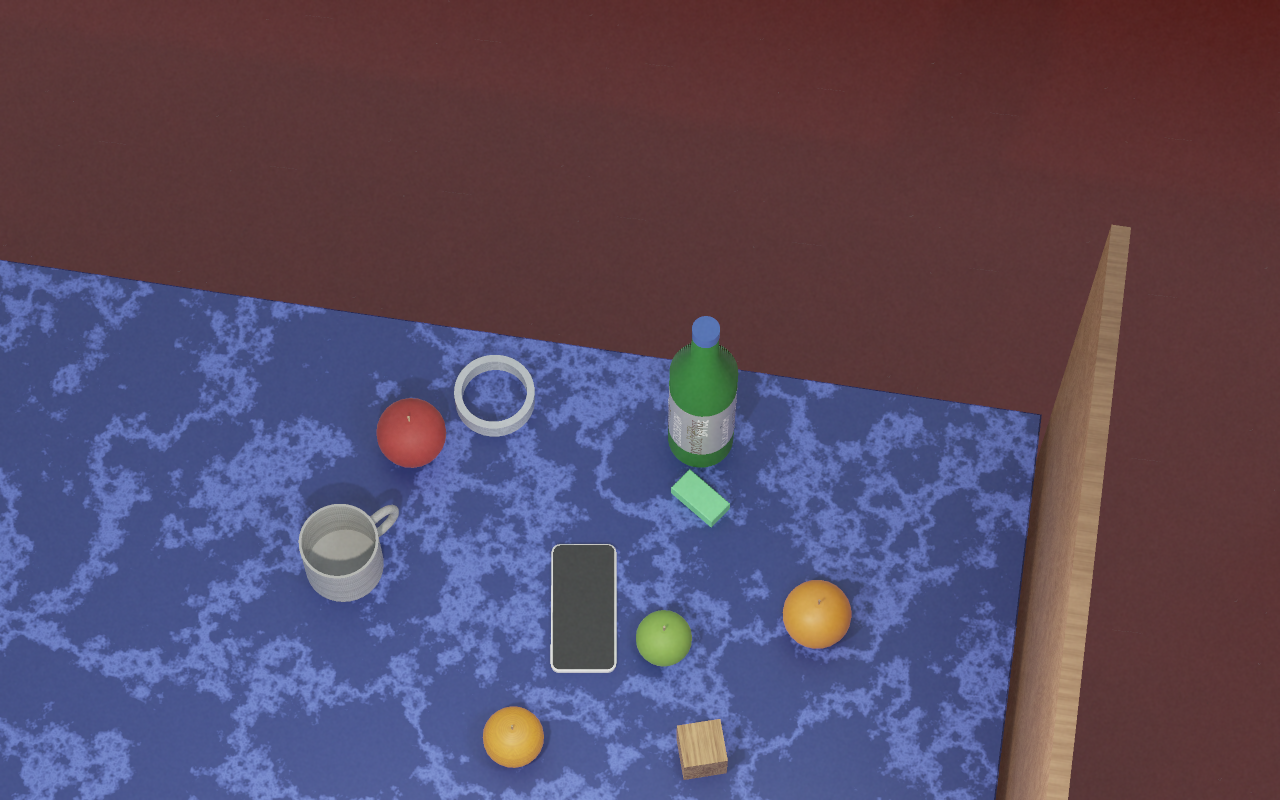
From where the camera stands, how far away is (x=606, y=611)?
135.68 inches

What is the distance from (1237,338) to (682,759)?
1.450 meters

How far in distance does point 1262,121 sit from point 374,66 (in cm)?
133.6

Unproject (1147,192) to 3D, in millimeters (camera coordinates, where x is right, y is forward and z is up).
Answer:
(752, 4529, 308)

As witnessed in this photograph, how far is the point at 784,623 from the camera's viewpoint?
11.200 feet

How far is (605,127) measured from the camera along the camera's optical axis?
4572 mm

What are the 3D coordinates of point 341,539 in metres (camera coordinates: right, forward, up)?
(-0.340, 3.485, -0.159)

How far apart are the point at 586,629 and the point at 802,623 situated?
24.6 centimetres

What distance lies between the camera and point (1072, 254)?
14.727 ft

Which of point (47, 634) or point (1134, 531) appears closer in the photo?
point (47, 634)

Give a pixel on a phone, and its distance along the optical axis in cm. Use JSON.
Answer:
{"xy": [583, 608], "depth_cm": 344.8}

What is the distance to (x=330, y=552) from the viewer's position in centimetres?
347.9

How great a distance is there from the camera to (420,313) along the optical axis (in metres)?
4.450

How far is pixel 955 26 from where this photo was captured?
464.1 cm

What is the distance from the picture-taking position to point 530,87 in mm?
4598

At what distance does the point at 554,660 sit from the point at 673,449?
287 mm

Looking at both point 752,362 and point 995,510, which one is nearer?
point 995,510
